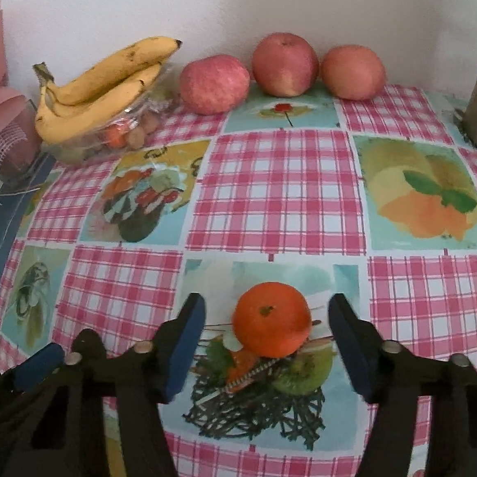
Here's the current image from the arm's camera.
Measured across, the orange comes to 39 mm.
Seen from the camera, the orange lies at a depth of 111 mm.
